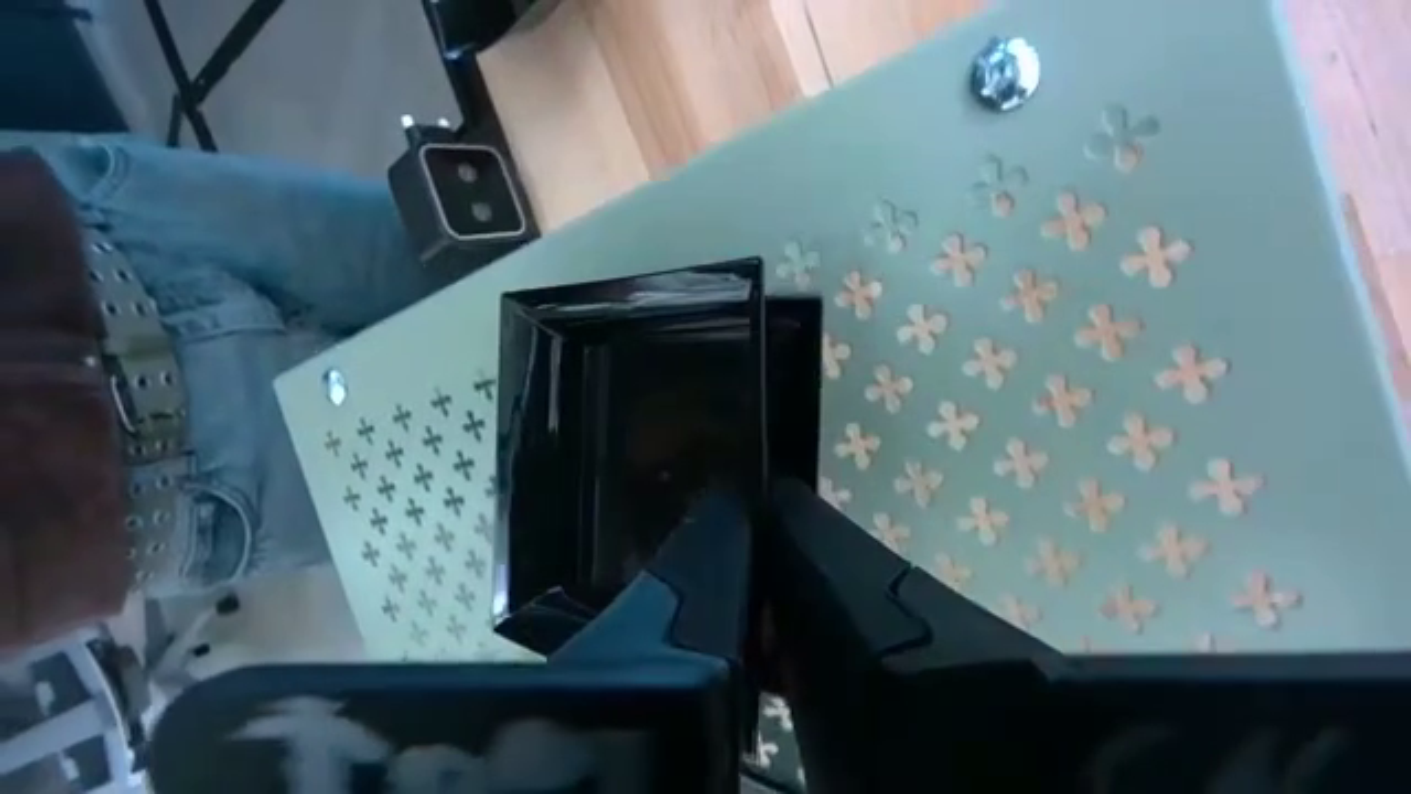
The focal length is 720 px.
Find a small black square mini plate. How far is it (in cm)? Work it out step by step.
Position in the image: (658, 365)
Edges: (499, 453), (814, 459)
Size in pixels = sqrt((814 - 499)**2 + (459 - 453)**2) = 315 px
Real size ~ 5.7 cm
Depth = focal length * real size / size in pixels = 720 * 5.7 / 315 = 13.0 cm
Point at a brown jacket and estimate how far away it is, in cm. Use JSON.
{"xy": [60, 459], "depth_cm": 39.2}
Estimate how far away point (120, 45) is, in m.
2.004
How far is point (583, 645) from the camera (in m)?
0.062
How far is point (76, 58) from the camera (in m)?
1.983
